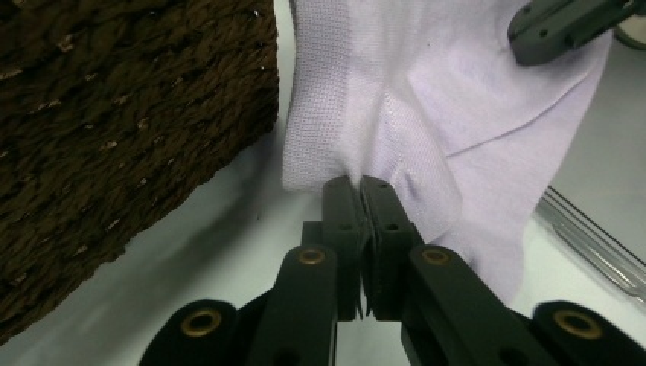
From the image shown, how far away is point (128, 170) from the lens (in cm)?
9.7

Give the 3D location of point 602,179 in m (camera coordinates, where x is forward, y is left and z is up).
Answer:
(0.158, -0.134, 0.002)

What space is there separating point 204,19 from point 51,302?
0.103 metres

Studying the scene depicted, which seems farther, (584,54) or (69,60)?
(584,54)

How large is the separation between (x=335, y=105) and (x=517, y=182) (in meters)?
0.084

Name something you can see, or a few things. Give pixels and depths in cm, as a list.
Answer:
- sock [457,98]: 13.9 cm

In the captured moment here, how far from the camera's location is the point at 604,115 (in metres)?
0.172

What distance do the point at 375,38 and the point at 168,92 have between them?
2.36 inches

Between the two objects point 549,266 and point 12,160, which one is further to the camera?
point 549,266

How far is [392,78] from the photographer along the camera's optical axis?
111mm

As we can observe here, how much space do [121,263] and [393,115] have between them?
0.365 feet

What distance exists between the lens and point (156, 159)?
0.332 ft

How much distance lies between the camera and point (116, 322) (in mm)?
115

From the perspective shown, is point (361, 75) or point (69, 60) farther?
point (361, 75)

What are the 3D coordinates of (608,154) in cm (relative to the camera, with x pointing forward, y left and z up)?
(16.3, -14.2, 1.4)

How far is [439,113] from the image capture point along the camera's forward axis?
13.3 centimetres

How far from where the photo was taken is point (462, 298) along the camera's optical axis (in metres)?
0.057

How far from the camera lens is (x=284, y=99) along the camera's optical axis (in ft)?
0.508
